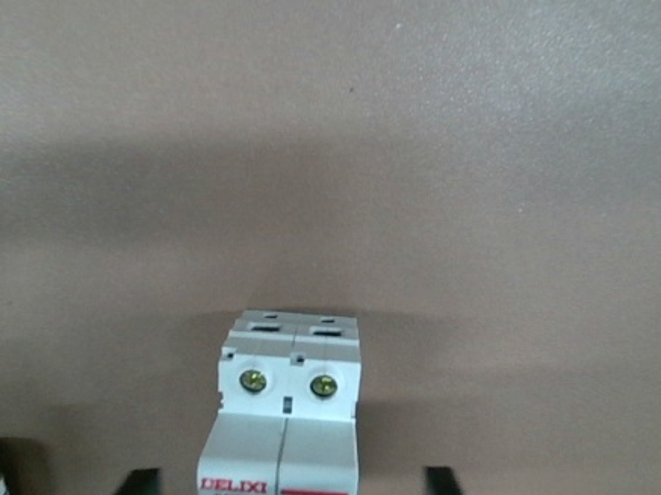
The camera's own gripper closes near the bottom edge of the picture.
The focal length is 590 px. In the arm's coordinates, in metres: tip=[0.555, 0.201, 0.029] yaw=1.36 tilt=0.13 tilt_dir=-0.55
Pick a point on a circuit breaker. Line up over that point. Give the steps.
Circuit breaker: at (286, 479)
Spot straight below the gripper: (291, 489)
Gap right in the picture ≈ 0.002 m
Gap up in the picture ≈ 0.021 m
Picture right, in the arm's axes = (cos(yaw), sin(yaw)) = (cos(1.36), sin(1.36)) = (0.209, 0.978)
Picture up, in the arm's axes = (-sin(yaw), cos(yaw)) = (-0.978, 0.209)
Move = gap right × picture right + gap up × picture up = 0.002 × (0.209, 0.978) + 0.021 × (-0.978, 0.209) = (-0.020, 0.006) m
New position = tip + move = (0.555, 0.201) + (-0.020, 0.006) = (0.535, 0.207) m
Length of the move = √((-0.020)² + 0.006²) = 0.021 m
Lined up before the move (within 0.02 m)? 0.021 ≥ 0.02, so no
